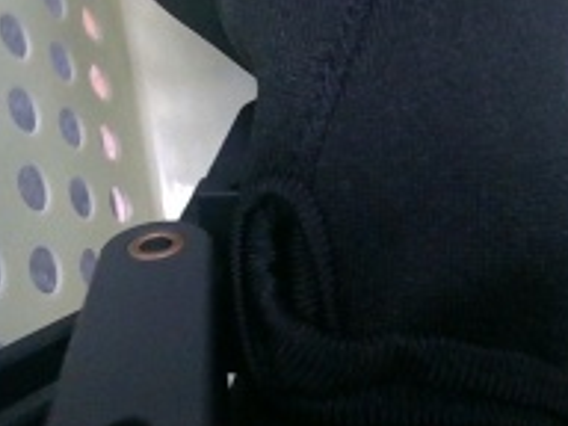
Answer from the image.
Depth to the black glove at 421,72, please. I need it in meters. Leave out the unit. 0.071
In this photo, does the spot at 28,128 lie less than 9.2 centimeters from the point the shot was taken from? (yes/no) No.
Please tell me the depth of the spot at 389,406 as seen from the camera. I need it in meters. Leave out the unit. 0.068
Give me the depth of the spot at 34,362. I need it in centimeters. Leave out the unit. 7.6
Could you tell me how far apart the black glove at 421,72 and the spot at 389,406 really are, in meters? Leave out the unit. 0.037
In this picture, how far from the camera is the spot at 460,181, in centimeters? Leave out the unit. 7.1
